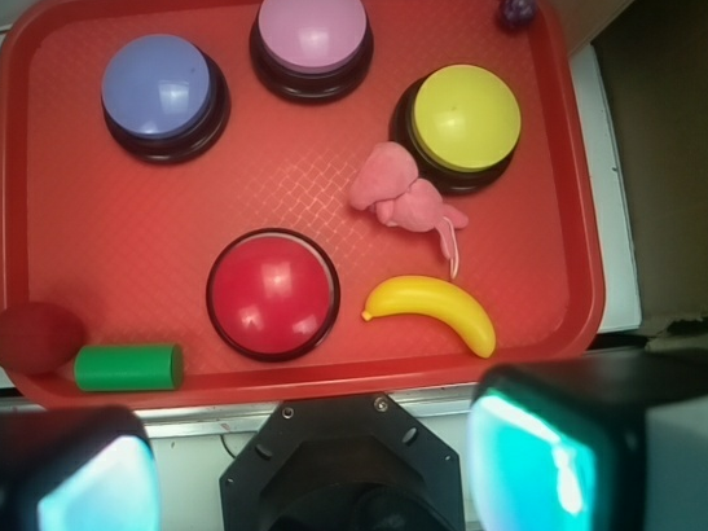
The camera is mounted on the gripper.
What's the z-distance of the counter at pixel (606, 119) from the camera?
13.0 inches.
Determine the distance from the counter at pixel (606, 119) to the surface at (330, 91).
8.3 inches.
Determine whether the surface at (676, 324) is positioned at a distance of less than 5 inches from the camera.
No.
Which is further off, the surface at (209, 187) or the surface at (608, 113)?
The surface at (608, 113).
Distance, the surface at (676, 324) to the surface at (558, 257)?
3.6 inches.
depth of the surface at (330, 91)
11.3 inches.
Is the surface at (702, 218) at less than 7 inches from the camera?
No.
